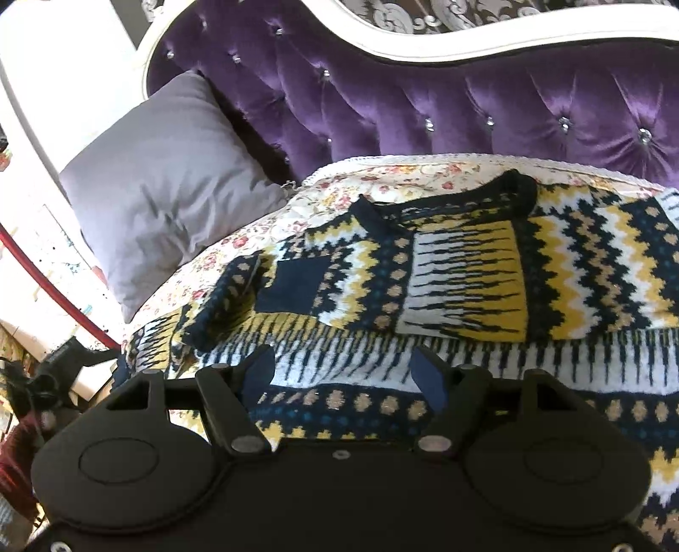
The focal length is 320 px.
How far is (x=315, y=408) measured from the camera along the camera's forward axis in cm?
18.4

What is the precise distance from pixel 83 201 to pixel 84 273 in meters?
0.651

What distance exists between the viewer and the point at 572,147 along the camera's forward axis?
247 millimetres

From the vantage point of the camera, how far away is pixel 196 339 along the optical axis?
244 mm

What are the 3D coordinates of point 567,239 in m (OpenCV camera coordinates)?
(0.167, -0.030, 0.191)

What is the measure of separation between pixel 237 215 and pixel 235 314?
228 mm

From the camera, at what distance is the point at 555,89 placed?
22.3cm

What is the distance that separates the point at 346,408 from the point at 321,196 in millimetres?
320

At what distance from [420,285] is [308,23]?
18.20 inches

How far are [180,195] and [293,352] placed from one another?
13.49 inches

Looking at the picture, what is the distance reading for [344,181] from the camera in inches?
16.44

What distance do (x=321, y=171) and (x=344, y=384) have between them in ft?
1.366

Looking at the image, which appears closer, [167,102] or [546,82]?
[546,82]

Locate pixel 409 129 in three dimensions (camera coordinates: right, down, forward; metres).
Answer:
(0.094, -0.212, 0.402)

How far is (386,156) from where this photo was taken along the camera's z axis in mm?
452

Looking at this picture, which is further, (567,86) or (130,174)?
(130,174)

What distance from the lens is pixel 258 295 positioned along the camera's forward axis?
11.70 inches

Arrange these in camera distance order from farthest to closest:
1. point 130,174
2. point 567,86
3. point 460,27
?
point 130,174 → point 460,27 → point 567,86

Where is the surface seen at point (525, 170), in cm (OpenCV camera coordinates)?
(18.8, -11.3, 27.3)

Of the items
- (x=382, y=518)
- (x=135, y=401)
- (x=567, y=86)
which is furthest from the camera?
(x=567, y=86)

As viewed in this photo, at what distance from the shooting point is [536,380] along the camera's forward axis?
76mm

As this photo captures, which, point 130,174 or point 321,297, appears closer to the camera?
point 321,297

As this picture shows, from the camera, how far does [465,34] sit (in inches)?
10.96
